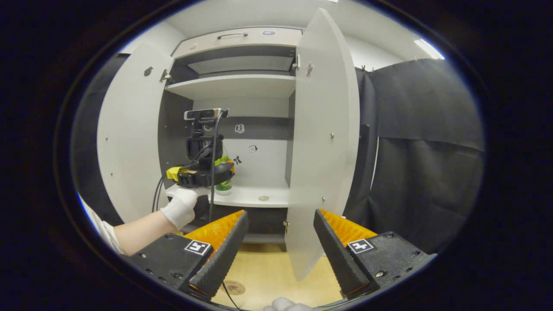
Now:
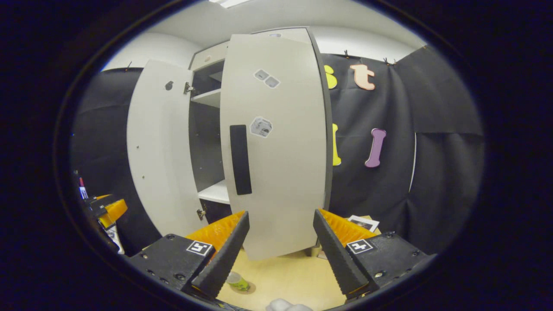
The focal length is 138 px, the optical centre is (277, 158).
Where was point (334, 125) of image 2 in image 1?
hidden
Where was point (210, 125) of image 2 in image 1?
[178, 117]
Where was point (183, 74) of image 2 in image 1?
[165, 60]
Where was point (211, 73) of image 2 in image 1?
[191, 62]
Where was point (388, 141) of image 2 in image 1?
hidden
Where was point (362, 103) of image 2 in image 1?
hidden
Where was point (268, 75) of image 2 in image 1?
moved
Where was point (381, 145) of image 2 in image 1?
hidden
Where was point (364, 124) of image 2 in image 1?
hidden
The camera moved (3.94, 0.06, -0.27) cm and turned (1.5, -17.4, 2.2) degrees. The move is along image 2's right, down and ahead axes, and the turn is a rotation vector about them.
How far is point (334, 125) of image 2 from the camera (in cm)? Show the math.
Same point in image 1: hidden, so can't triangulate
Depth ≈ 80.7 cm
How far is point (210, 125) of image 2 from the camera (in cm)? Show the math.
Same point in image 1: (178, 117)
Lens distortion: too large to triangulate
Depth ≈ 56.4 cm
